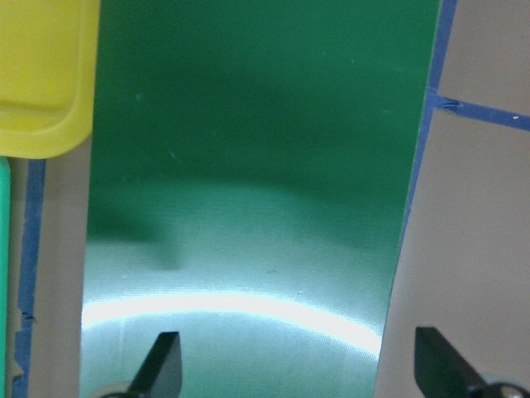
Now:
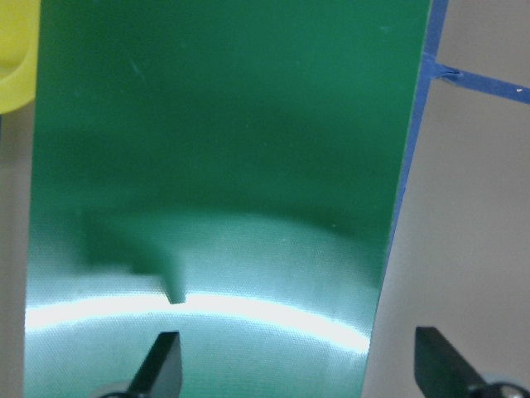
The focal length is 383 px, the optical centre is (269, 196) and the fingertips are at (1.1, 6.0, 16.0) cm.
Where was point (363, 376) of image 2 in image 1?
[375, 377]
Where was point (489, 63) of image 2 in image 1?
[487, 94]
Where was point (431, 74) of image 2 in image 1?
[434, 105]
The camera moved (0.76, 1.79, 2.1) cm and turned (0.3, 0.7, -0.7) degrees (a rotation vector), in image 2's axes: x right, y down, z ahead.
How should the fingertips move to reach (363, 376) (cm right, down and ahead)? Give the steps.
Same point in image 1: (375, 377)
Lens distortion: small
Without the rotation = (375, 377) rotated by (-0.3, -0.7, 0.7) degrees = (368, 380)
Disparity in x = 368 - 363 = 5 px, too small to triangulate
Depth by eye ≈ 18.4 cm
Right of the camera = (x - centre x) * depth / focal length = (363 - 269) * 18.4 / 383 = 4.5 cm
Down from the camera = (y - centre y) * depth / focal length = (376 - 196) * 18.4 / 383 = 8.6 cm
Offset = (right, down, depth) - fingertips = (4.5, 8.6, 18.4) - (1.1, 6.0, 16.0) = (3.4, 2.6, 2.4) cm
Between the fingers? no
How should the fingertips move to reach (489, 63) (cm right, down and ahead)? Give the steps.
Same point in image 1: (487, 94)
Lens distortion: small
Without the rotation = (487, 94) rotated by (-0.3, -0.7, 0.7) degrees = (482, 99)
Disparity in y = 99 - 63 = 36 px
Pixels from centre = 99 - 196 = -97 px
Depth = (focal length * move down - pixels from centre * move ahead) / disparity = (383 * 1.79 - (-97) * 2.1) / 36 = (685.57 - (-203.7)) / 36 = 889.27 / 36 = 24.7 cm
Right of the camera = (x - centre x) * depth / focal length = (489 - 269) * 24.7 / 383 = 14.2 cm
Down from the camera = (y - centre y) * depth / focal length = (63 - 196) * 24.7 / 383 = -8.6 cm
Offset = (right, down, depth) - fingertips = (14.2, -8.6, 24.7) - (1.1, 6.0, 16.0) = (13.1, -14.6, 8.7) cm
Between the fingers? no
